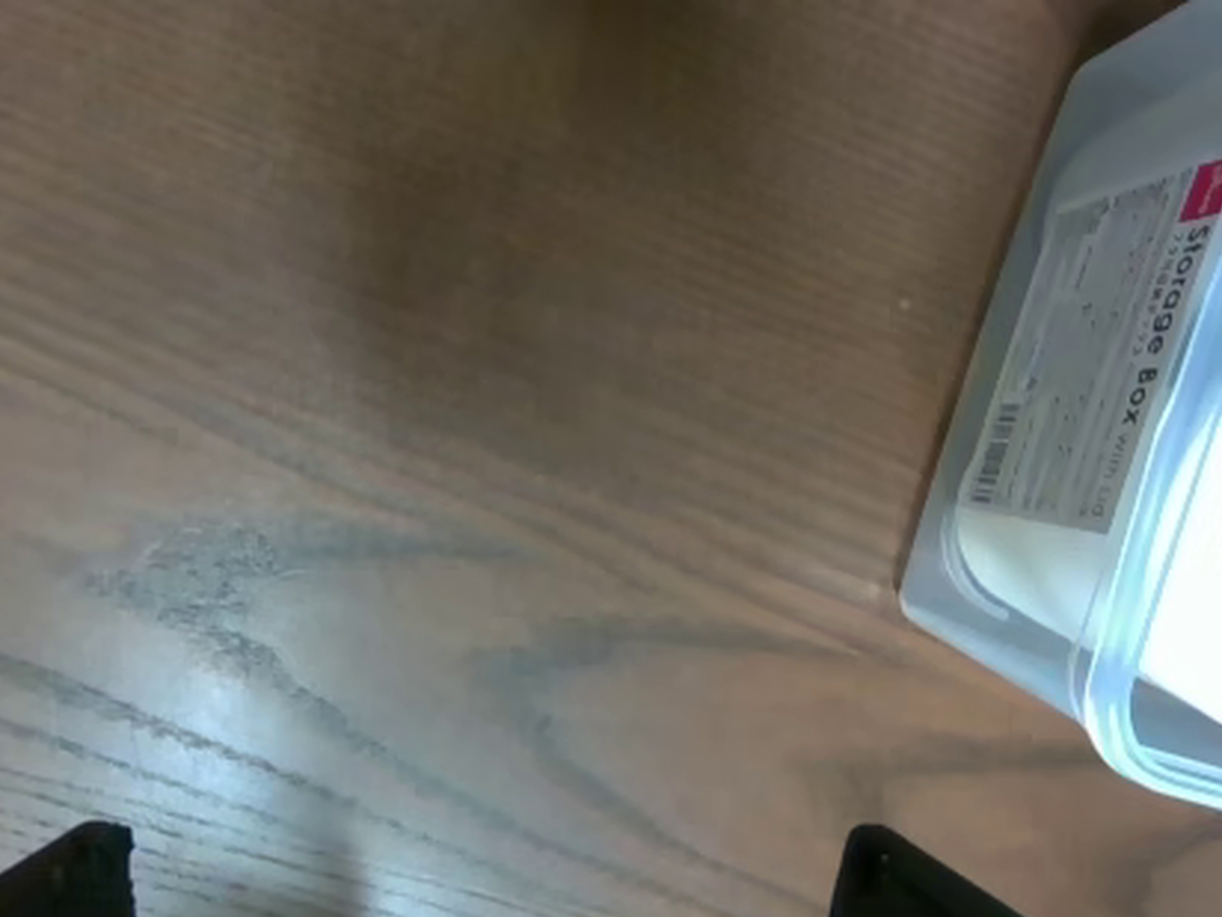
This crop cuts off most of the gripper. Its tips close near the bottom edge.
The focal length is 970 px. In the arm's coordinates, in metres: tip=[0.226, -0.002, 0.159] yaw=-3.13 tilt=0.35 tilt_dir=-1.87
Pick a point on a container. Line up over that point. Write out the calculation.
Container: at (1110, 375)
Going straight down, the gripper lands at: (406, 585)
Offset right in the image ~ 0.141 m
Offset up in the image ~ 0.056 m
Image right, in the arm's axes = (cos(yaw), sin(yaw)) = (cos(-3.13), sin(-3.13)) = (-1.000, -0.012)
Image up, in the arm's axes = (-sin(yaw), cos(yaw)) = (0.012, -1.000)
Move = offset right * image right + offset up * image up = 0.141 * (-1.000, -0.012) + 0.056 * (0.012, -1.000) = (-0.140, -0.058) m
Goal = tip + move = (0.226, -0.002) + (-0.140, -0.058) = (0.086, -0.060) m
Length of the move = sqrt((-0.140)**2 + (-0.058)**2) = 0.152 m
Lined up to begin with (within 0.02 m)? 0.152 >= 0.02, so no
